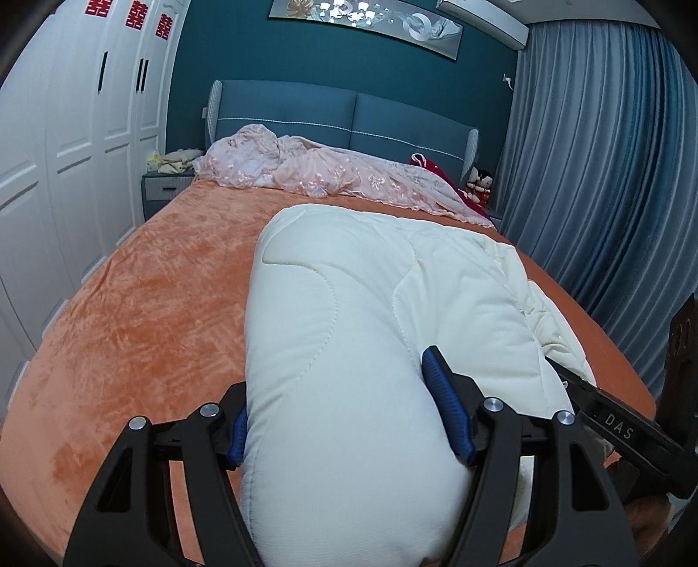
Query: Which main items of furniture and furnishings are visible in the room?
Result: Bed, wardrobe, nightstand, curtains, wall art, air conditioner
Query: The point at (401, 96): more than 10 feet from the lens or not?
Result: no
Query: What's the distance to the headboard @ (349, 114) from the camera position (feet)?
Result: 5.0 feet
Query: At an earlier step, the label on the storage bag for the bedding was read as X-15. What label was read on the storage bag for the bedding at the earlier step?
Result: The label on the storage bag was read as X-15.
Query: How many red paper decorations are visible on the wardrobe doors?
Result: There are three red paper decorations on the wardrobe doors.
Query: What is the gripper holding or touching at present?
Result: A white padded fabric item
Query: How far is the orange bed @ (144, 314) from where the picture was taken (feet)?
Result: 1.4 feet
